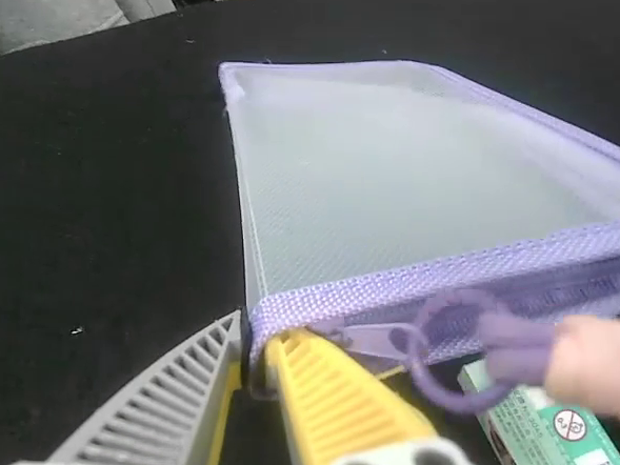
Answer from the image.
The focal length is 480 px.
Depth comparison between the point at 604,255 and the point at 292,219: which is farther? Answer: the point at 292,219
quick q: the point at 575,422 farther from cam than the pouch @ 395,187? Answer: no
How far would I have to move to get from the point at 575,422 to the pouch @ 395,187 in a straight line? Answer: 11.2 cm
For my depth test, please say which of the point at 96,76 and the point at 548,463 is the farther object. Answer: the point at 96,76
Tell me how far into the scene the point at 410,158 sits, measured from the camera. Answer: 23.2 cm
